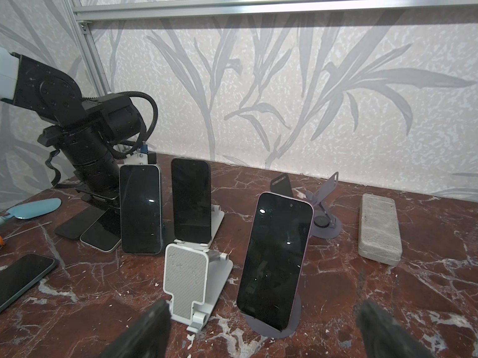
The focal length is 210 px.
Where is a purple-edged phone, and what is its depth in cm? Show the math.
Location: (274, 260)
Endpoints: (260, 320), (288, 197)
Size in pixels = √((288 − 260)² + (320 − 197)²) = 126 px
Physical size ≈ 14.5 cm
Distance = focal length × physical size / size in pixels = 210 × 14.5 / 126 = 24.2 cm
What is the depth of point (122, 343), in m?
0.069
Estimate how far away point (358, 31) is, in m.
0.473
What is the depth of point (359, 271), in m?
0.362
